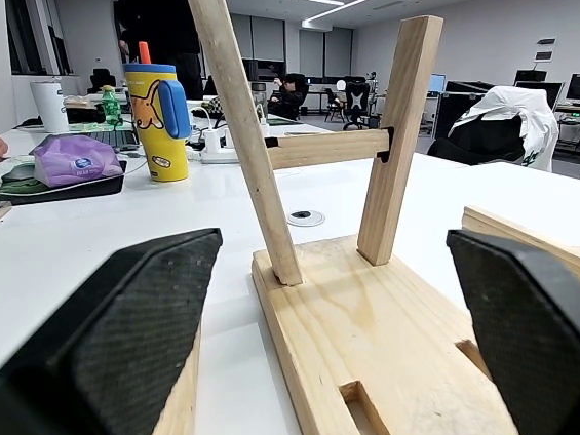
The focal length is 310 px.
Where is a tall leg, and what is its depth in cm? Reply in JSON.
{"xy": [420, 33], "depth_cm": 23.4}
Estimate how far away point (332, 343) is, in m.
0.200
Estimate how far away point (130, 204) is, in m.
0.502
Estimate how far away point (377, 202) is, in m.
0.283
